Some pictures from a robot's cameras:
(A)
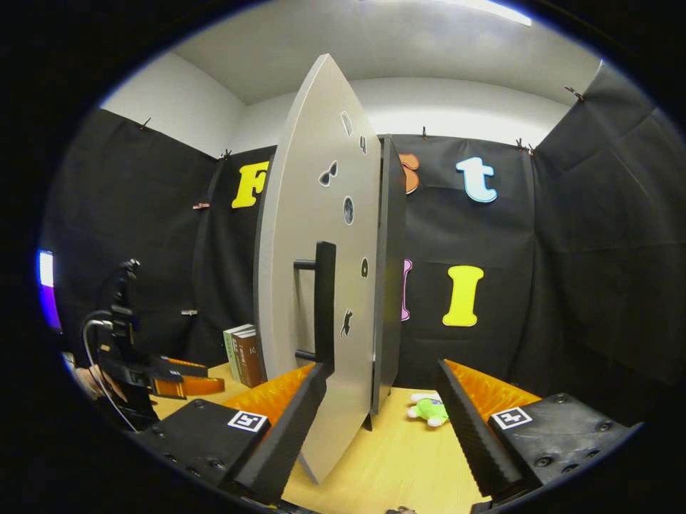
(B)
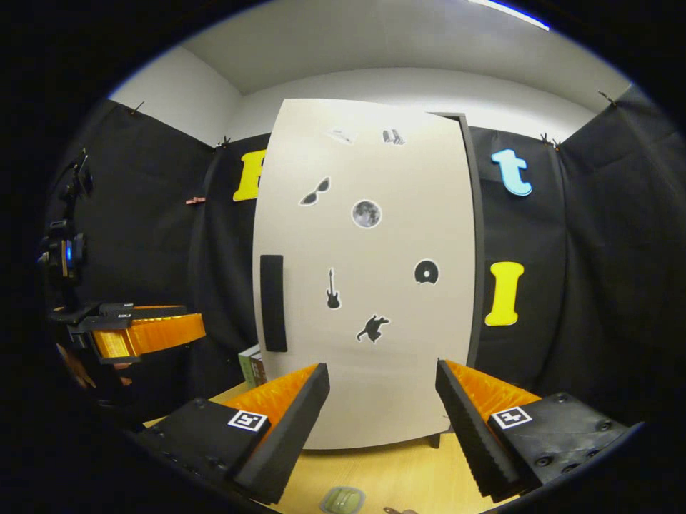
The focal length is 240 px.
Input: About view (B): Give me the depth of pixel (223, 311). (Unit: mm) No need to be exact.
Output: 1026 millimetres
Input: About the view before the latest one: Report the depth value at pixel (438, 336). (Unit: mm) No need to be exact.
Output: 936 millimetres
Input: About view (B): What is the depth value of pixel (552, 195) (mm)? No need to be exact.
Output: 708 millimetres
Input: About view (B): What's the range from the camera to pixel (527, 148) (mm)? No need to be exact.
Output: 754 millimetres
